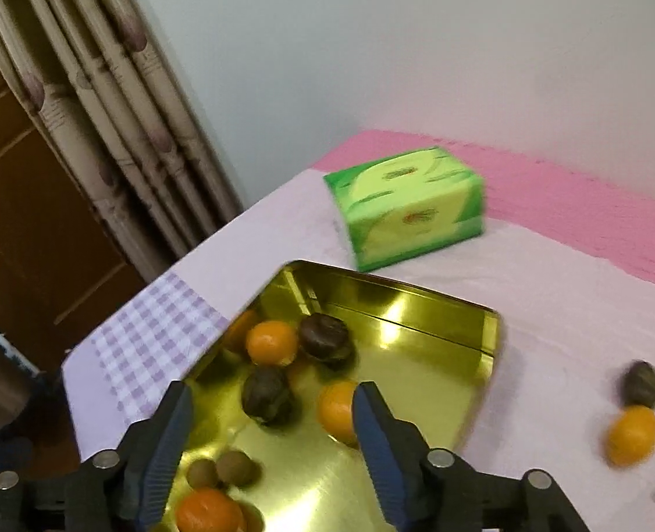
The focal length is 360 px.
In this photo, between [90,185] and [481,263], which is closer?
[481,263]

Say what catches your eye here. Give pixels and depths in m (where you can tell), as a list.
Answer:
- tray [449,344]: 0.240 m
- dark fruit [642,384]

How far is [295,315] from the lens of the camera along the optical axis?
0.974 ft

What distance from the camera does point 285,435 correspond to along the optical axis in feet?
0.727

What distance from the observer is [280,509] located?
18.2 centimetres

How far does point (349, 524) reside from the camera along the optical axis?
0.167 metres

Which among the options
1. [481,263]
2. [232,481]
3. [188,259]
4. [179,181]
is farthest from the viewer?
[179,181]

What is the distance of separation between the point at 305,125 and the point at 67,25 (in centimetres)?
75.0

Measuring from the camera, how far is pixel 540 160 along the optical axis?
0.388 metres

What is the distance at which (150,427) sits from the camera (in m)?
0.079

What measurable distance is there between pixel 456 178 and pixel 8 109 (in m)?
1.217

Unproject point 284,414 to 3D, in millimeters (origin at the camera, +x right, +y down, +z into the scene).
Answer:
(-28, 104, 234)

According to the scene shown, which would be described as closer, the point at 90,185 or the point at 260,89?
the point at 260,89

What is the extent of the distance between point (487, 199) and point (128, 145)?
37.45 inches

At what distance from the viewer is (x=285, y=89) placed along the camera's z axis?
65.6 cm

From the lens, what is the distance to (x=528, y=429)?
0.179m

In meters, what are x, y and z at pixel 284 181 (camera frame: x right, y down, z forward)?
(-0.106, -0.219, 0.902)

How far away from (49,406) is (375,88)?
1455 millimetres
